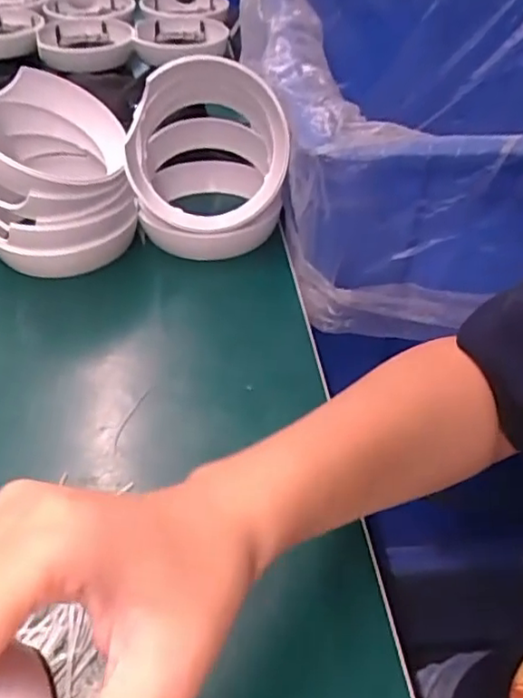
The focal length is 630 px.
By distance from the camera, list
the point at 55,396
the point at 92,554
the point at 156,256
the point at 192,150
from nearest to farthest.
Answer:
1. the point at 92,554
2. the point at 55,396
3. the point at 156,256
4. the point at 192,150

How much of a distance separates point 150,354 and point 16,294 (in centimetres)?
12.8

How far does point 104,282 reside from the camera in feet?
1.52

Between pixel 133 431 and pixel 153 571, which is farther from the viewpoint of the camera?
pixel 133 431

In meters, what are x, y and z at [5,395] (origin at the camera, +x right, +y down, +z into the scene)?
(-0.156, 0.029, 0.378)

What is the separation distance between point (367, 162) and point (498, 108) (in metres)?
0.52

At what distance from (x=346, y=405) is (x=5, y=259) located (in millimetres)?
309

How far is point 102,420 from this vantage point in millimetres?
369

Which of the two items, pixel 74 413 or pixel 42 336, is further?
pixel 42 336

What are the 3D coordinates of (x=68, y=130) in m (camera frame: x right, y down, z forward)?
(-0.153, -0.173, 0.491)

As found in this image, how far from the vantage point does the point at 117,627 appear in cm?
16.1

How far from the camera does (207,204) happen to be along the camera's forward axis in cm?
57.0

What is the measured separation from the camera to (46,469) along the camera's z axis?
13.61 inches

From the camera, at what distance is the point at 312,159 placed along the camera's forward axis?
1.262 feet

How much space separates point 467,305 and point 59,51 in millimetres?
566

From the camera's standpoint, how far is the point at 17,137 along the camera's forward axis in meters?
0.49

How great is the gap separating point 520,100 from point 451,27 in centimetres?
13.0

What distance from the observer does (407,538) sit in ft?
1.12

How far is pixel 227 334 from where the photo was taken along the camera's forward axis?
0.43 m

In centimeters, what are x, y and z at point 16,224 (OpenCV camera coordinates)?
(-17.1, -8.7, 43.1)

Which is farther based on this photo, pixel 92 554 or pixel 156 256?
pixel 156 256

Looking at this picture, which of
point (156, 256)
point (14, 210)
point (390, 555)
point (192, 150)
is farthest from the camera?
point (192, 150)

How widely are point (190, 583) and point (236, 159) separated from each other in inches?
17.31
